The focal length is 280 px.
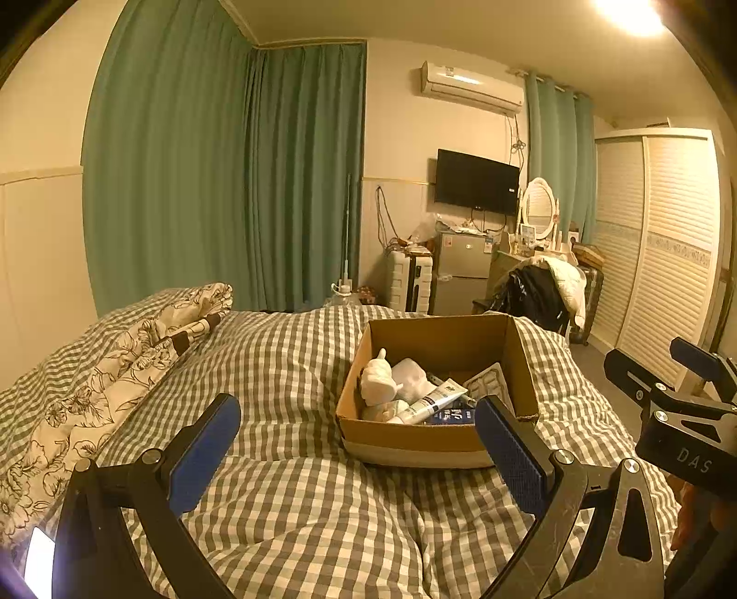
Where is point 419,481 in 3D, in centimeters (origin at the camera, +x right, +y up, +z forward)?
(7.8, -20.7, 30.6)

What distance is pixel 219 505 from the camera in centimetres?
22.6

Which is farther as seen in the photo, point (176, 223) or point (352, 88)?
point (352, 88)

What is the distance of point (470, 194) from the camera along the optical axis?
1.972 m

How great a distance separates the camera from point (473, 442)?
0.869 feet

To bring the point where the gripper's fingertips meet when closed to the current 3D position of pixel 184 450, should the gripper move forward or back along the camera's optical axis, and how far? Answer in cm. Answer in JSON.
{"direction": "back", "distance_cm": 6.4}

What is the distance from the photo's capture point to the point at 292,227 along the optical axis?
7.081ft

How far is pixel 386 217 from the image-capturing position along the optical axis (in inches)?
83.45

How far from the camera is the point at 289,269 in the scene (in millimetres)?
2299

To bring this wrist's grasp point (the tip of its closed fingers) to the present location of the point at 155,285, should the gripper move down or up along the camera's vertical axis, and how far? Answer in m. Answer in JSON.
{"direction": "up", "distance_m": 0.168}

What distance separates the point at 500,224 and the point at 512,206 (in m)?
0.200

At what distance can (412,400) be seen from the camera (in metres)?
0.354

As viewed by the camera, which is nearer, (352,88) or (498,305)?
(498,305)

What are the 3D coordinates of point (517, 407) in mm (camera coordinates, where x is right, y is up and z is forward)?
(197, -114, 299)

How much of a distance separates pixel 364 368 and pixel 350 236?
1.966m

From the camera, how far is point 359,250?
7.319ft

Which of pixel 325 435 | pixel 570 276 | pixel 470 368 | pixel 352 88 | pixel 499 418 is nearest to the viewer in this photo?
pixel 499 418

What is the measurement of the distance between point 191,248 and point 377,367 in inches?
54.29

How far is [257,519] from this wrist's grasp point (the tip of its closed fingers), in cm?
19.2

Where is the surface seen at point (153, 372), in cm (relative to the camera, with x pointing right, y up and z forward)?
(-35.8, -9.9, 39.8)

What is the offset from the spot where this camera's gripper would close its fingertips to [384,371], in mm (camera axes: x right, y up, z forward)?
(35, -38, 235)

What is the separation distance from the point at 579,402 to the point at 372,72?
252.1 centimetres

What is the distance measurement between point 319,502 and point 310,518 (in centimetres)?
2.1

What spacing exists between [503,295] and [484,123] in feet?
5.324

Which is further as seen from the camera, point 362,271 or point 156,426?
point 362,271

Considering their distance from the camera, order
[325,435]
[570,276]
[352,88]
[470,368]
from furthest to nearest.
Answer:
1. [352,88]
2. [570,276]
3. [470,368]
4. [325,435]

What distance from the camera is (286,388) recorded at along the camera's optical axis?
0.392 meters
